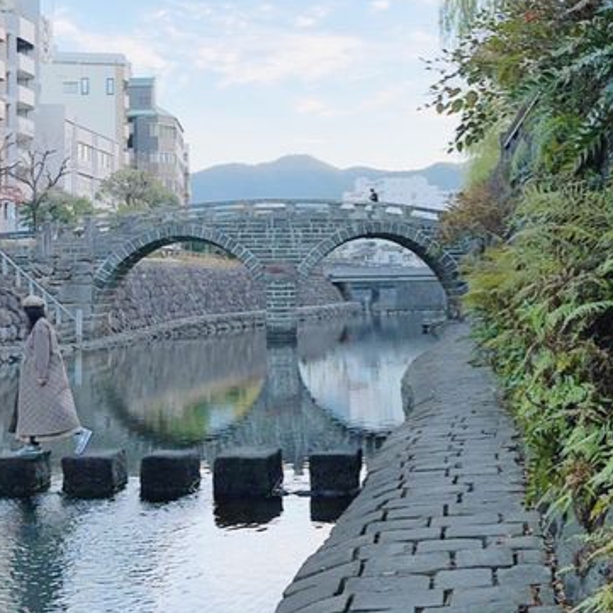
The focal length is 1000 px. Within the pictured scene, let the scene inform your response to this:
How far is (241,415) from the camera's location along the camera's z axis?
14617mm

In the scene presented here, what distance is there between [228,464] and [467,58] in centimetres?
391

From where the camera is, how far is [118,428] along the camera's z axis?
12.7 metres

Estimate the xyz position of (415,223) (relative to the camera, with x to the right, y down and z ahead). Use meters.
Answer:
(3.52, -2.71, 32.83)

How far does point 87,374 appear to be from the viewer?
20812 mm

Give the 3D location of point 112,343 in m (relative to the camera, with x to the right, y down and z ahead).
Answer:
(-6.08, 1.17, 31.11)

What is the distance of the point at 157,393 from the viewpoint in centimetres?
1735

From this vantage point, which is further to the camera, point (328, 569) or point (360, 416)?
point (360, 416)

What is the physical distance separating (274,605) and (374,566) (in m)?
1.31

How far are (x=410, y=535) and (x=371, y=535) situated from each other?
0.23 metres

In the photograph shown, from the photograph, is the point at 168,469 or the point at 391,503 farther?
the point at 168,469

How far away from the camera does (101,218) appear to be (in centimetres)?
3296

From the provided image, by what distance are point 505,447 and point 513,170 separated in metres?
2.51

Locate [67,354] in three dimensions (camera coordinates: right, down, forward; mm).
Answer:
(-6365, 1265, 26288)

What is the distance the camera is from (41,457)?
800 cm

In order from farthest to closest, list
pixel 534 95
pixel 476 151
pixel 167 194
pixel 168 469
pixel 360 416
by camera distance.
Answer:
pixel 167 194
pixel 476 151
pixel 360 416
pixel 168 469
pixel 534 95

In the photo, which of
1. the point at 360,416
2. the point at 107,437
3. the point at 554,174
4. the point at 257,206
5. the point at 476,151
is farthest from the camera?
the point at 257,206

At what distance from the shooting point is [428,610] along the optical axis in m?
3.48

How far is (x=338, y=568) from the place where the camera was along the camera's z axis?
4.24m

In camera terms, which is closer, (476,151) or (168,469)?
(168,469)

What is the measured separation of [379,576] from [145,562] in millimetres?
2429

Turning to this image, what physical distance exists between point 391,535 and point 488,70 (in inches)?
92.0

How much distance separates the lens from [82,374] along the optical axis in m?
20.8
